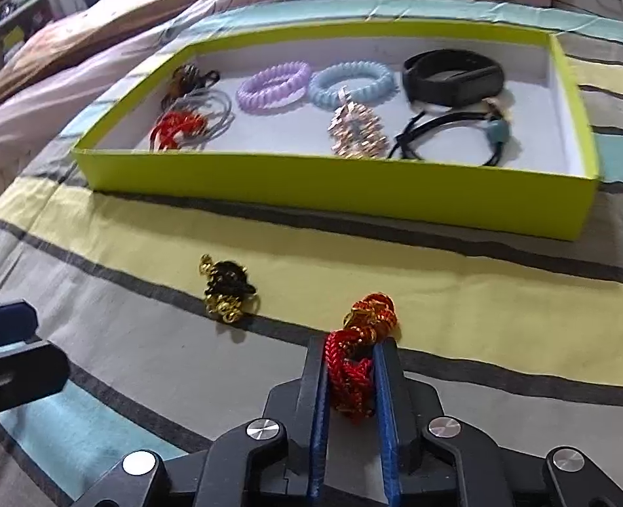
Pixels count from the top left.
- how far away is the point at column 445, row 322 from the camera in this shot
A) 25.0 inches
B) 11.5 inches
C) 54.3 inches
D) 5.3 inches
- D)
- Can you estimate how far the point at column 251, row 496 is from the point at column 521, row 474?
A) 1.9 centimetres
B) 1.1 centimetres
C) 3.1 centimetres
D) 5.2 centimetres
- D)
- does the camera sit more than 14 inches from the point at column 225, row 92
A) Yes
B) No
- B)
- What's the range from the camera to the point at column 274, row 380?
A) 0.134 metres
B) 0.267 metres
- A)
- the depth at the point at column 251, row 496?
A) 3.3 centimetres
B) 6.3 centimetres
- B)
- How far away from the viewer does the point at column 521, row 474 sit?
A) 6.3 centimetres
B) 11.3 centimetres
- A)
